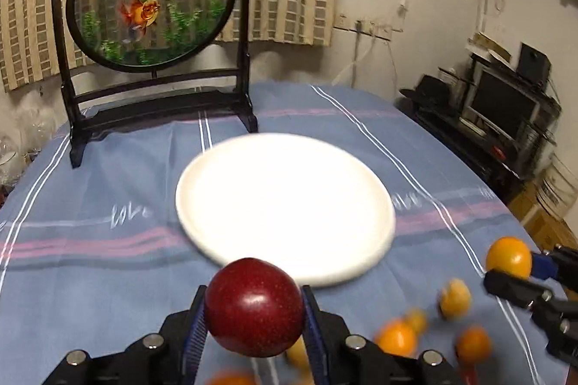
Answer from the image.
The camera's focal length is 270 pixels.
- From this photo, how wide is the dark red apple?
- 3.7 centimeters.
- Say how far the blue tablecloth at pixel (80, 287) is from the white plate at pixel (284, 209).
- 24.5 centimeters.
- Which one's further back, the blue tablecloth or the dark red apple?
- The blue tablecloth.
